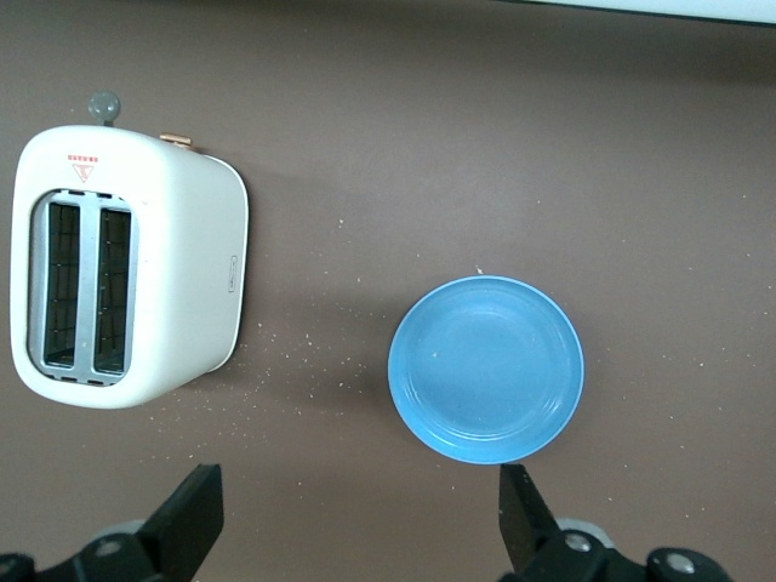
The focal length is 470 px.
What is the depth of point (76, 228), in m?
0.38
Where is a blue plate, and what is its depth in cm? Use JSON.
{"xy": [486, 363], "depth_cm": 49.8}
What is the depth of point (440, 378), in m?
0.50
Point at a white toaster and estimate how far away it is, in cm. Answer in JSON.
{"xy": [130, 227], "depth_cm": 37.1}
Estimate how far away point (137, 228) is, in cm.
35.0
